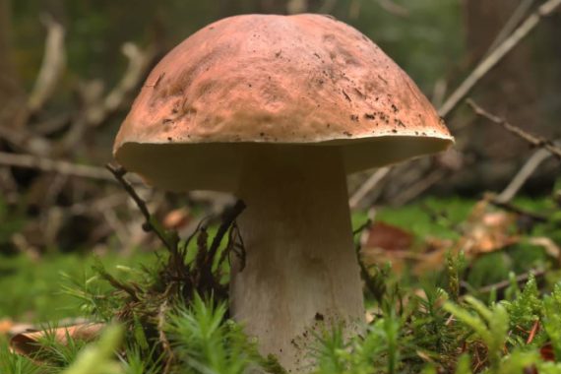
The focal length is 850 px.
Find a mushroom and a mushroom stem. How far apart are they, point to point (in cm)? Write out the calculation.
Mushroom: pixel (280, 158), depth ≈ 32.8 cm
Mushroom stem: pixel (295, 253), depth ≈ 32.5 cm
Gap across the image ≈ 3.7 cm
Depth gap = 32.8 − 32.5 = 0.3 cm
Straight-line distance = √(gap across the image² + depth gap²) = √(3.7² + 0.3²) = 3.7 cm
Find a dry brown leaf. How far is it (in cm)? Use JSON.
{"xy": [60, 336], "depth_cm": 34.0}
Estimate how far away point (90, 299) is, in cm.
33.6
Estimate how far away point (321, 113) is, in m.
0.29
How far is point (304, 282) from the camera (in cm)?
32.4
